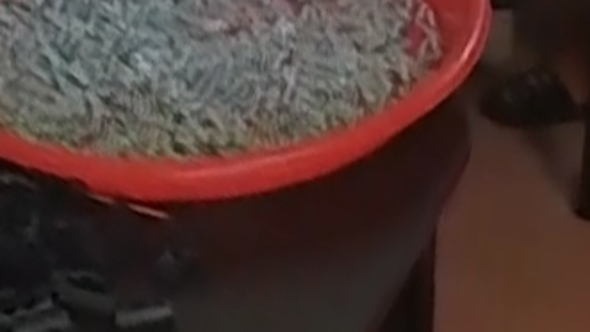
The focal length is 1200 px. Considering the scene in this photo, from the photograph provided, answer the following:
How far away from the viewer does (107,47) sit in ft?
1.649

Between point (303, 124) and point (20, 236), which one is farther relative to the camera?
point (303, 124)

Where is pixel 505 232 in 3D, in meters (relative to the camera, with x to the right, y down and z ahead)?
(0.259, 0.083, 1.464)

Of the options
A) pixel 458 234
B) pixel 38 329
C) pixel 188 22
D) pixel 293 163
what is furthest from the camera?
pixel 458 234

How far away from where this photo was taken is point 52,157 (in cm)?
43.7

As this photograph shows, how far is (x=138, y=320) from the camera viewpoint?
1.281 ft

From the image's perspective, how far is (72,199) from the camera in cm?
43.8

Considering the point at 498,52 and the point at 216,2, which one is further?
the point at 498,52

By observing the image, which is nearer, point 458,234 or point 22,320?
point 22,320

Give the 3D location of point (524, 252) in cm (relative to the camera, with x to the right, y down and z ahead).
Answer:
(28.8, 10.8, 148.4)

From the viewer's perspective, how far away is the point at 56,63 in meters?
0.499

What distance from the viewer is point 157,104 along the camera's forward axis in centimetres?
47.7

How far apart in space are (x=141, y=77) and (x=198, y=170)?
7.6 cm

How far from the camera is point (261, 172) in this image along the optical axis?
16.85 inches

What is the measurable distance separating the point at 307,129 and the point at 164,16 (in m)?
0.101

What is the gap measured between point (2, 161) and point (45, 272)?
51 mm

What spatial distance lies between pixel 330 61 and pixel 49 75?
0.377 ft

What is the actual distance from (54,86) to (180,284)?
121mm

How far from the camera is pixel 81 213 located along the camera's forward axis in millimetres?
435

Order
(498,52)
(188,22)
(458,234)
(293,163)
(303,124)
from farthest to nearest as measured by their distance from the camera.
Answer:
(498,52)
(458,234)
(188,22)
(303,124)
(293,163)

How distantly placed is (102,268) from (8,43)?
0.141 m

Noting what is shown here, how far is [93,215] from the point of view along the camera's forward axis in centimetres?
43.5

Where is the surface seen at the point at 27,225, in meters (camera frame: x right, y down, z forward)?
(-0.091, 0.020, 0.418)
